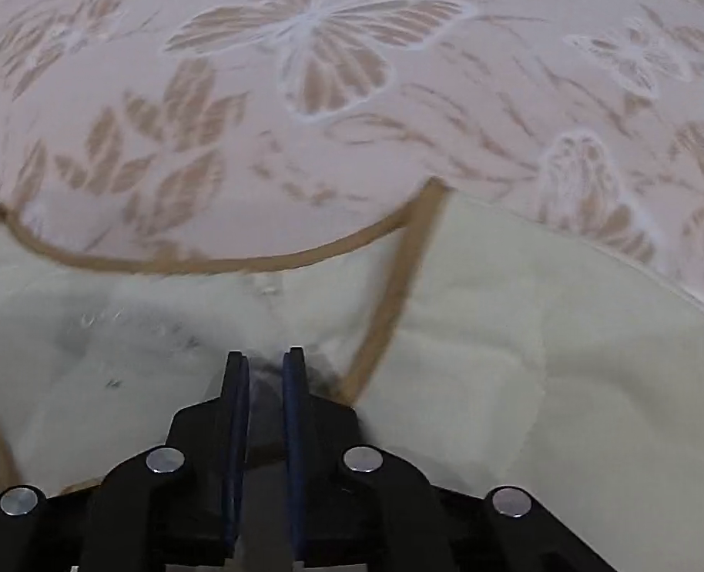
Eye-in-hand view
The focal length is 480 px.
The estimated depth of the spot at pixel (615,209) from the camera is 5.7 inches.
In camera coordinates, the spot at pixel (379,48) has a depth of 7.7 inches.
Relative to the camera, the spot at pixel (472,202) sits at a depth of 5.5 inches.
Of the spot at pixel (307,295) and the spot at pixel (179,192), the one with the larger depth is the spot at pixel (179,192).
